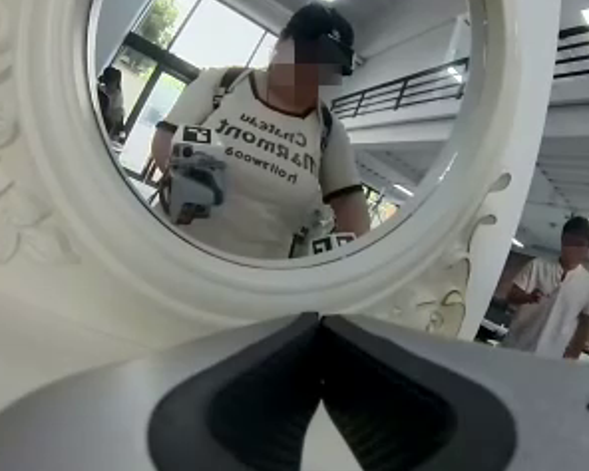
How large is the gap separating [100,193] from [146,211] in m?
0.040

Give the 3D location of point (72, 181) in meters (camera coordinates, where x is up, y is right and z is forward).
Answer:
(0.031, -0.157, 0.185)

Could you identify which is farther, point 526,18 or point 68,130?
point 526,18

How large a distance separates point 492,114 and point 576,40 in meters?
3.334

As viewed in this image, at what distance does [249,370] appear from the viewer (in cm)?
7.7

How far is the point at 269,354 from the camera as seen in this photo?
0.085 m

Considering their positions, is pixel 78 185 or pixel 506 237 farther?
pixel 506 237

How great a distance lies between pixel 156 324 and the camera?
0.800ft

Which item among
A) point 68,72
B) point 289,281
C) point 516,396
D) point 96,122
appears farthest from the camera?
point 289,281

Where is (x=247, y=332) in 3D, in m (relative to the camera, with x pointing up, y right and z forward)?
(-0.032, -0.015, 0.098)

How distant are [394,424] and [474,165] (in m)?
0.334

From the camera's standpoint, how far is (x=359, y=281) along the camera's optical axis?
0.291 m

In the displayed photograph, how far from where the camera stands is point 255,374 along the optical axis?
79 millimetres

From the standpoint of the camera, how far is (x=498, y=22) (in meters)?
0.290

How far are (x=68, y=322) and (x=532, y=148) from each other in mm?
684

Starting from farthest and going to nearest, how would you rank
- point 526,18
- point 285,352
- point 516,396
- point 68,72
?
point 526,18 > point 68,72 > point 285,352 > point 516,396

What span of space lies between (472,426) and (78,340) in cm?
27.2

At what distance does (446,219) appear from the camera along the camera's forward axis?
316 millimetres

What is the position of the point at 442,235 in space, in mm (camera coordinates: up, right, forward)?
(-5, 167, 318)

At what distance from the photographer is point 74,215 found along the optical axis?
0.191 metres

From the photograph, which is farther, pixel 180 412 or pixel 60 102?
pixel 60 102

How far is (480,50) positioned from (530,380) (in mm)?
442

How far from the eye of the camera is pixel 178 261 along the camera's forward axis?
0.754 ft
